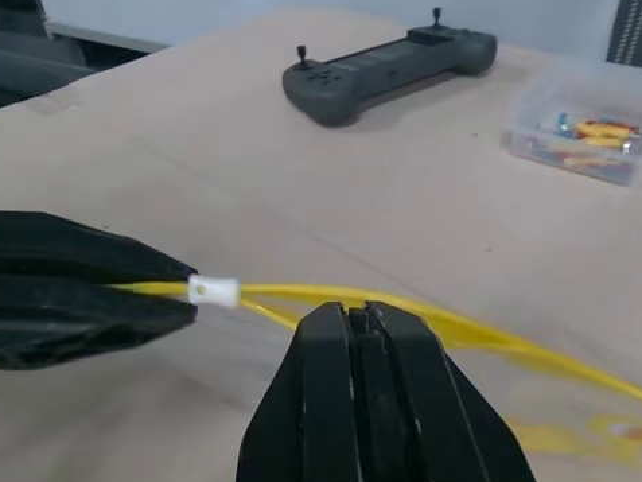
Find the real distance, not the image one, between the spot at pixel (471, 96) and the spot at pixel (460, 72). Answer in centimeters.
4.3
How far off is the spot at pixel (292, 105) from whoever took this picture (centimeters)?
49.8
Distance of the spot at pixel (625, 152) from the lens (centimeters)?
39.0
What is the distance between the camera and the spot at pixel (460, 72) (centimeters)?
51.9
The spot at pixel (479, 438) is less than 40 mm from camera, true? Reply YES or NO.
NO
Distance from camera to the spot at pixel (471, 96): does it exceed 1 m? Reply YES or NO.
NO
